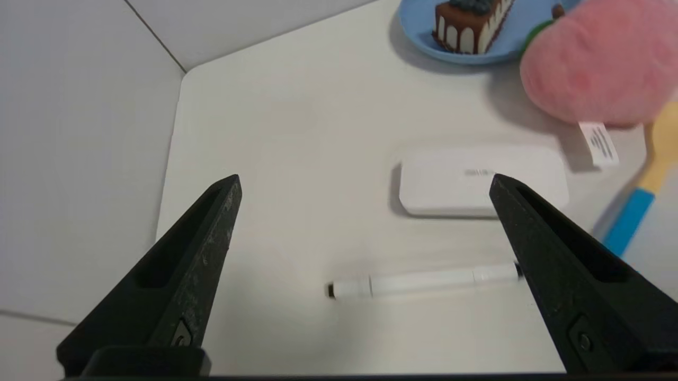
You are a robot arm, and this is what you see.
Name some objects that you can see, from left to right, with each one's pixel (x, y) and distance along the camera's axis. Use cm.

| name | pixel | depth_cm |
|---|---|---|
| white marker | [368, 286] | 27.2 |
| blue plate | [417, 17] | 42.7 |
| chocolate cake slice | [462, 26] | 34.8 |
| pink plush toy | [612, 62] | 24.8 |
| wooden spoon | [661, 139] | 27.0 |

